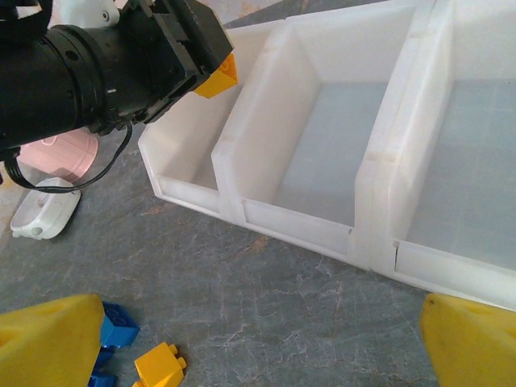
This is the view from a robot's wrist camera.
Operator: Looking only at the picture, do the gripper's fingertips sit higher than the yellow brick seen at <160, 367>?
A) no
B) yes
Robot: B) yes
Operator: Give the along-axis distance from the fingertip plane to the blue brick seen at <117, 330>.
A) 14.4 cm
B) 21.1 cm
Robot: A) 14.4 cm
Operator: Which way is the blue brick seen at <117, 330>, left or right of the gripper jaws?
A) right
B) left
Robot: B) left
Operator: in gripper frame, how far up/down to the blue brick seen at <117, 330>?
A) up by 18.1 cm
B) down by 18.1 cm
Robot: B) down by 18.1 cm
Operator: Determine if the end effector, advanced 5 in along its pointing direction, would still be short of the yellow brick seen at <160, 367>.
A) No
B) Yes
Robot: A) No
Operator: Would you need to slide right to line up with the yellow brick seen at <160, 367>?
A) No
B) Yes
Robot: A) No
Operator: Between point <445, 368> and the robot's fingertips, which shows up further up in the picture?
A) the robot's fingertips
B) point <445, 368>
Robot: A) the robot's fingertips
